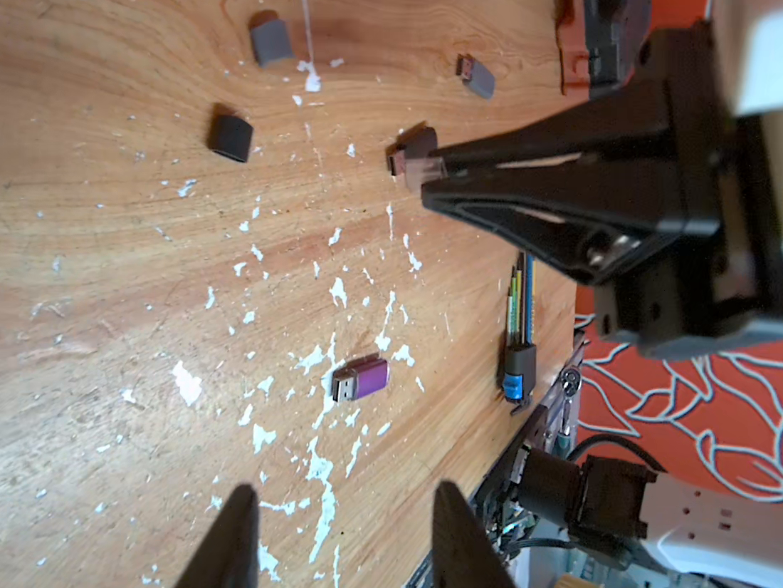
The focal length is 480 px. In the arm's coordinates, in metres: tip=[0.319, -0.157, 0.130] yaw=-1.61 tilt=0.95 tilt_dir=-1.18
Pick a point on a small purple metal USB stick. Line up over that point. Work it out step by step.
Small purple metal USB stick: at (363, 376)
Spot straight below the gripper: (89, 370)
Error right in the picture ~ 0.150 m
Error up in the picture ~ -0.048 m
Picture right, in the arm's axes = (cos(yaw), sin(yaw)) = (cos(-1.61), sin(-1.61)) = (-0.039, -0.999)
Picture up, in the arm's axes = (-sin(yaw), cos(yaw)) = (0.999, -0.039)
Move = error right * picture right + error up * picture up = 0.150 * (-0.039, -0.999) + (-0.048) * (0.999, -0.039) = (-0.054, -0.148) m
Goal = tip + move = (0.319, -0.157) + (-0.054, -0.148) = (0.265, -0.305) m
Length of the move = sqrt((-0.054)**2 + (-0.148)**2) = 0.158 m
Already lined up (within 0.02 m)? 0.158 >= 0.02, so no
